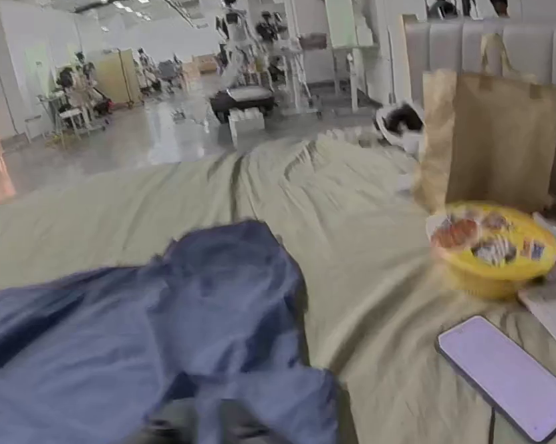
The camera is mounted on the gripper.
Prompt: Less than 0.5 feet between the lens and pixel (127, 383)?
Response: no

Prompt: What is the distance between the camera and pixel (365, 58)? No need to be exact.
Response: approx. 14 feet

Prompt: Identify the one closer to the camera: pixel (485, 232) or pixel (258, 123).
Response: pixel (485, 232)

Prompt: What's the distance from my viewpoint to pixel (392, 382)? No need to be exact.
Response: approx. 1 foot

